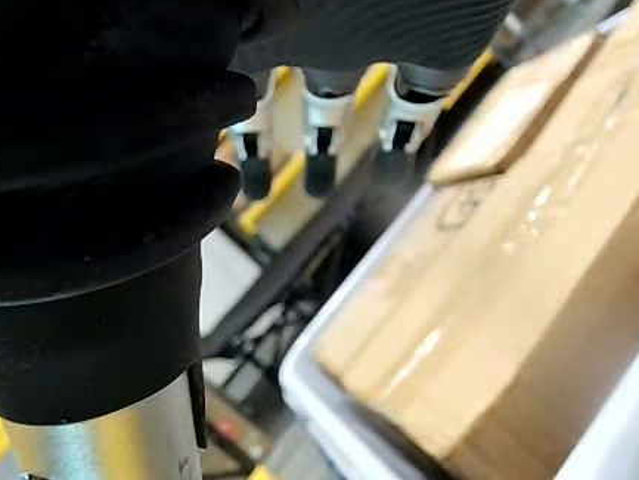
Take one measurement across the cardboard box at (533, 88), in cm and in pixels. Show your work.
Physical span ≈ 21.7 cm
Edge pixels: (459, 181), (575, 37)
Span in pixels = √((575 − 459)² + (181 − 37)²) = 185 px
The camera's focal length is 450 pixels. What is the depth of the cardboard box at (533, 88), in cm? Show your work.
Depth = focal length × physical span ÷ span in pixels = 450 × 21.7 ÷ 185 = 52.8 cm
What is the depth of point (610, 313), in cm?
22.6
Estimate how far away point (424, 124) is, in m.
0.137
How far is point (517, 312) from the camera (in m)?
0.246
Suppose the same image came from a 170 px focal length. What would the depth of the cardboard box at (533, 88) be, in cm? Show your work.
Depth = focal length × physical span ÷ span in pixels = 170 × 21.7 ÷ 185 = 19.9 cm
